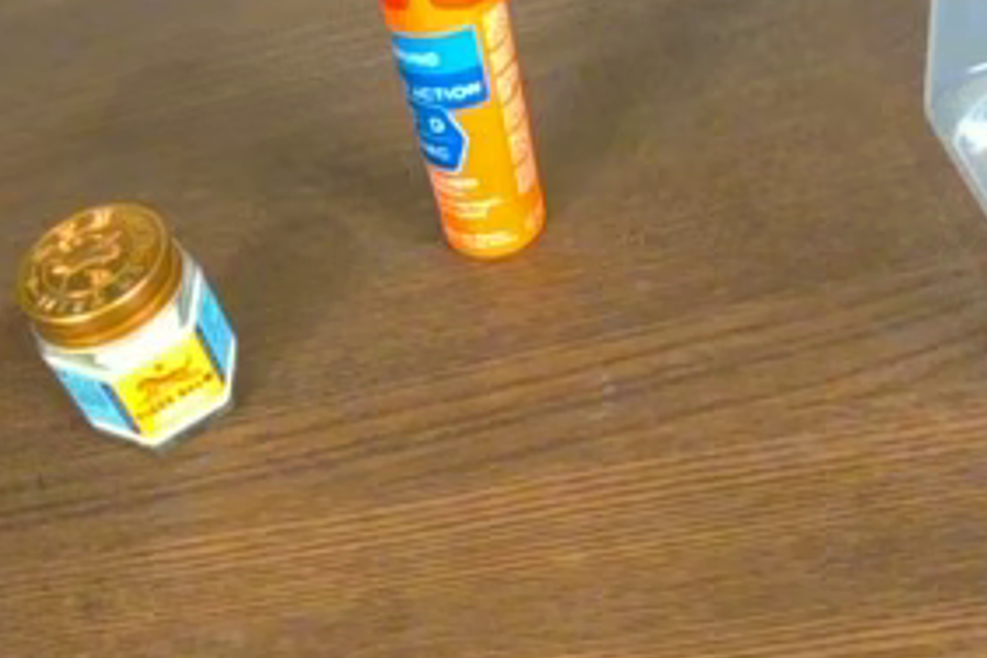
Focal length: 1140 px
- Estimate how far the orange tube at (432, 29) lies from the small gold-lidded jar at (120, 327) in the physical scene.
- The small gold-lidded jar and the orange tube are 97 mm apart.
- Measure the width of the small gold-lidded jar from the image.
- The true width of the small gold-lidded jar is 43 mm.
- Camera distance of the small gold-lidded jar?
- The camera's distance to the small gold-lidded jar comes out to 262 mm.
